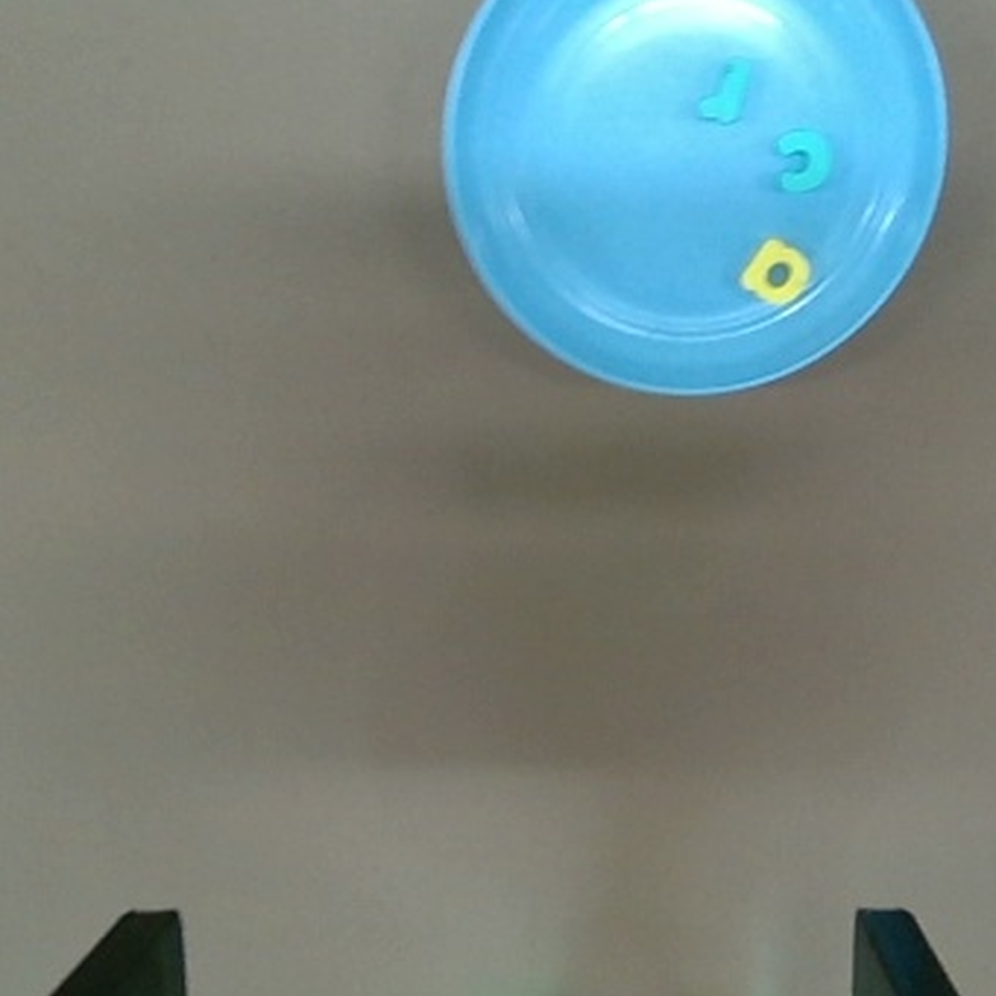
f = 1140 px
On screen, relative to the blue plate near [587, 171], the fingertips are lower.
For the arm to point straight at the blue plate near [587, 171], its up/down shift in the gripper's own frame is 17.3 centimetres up.
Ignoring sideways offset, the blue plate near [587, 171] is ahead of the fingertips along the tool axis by 32.2 centimetres.
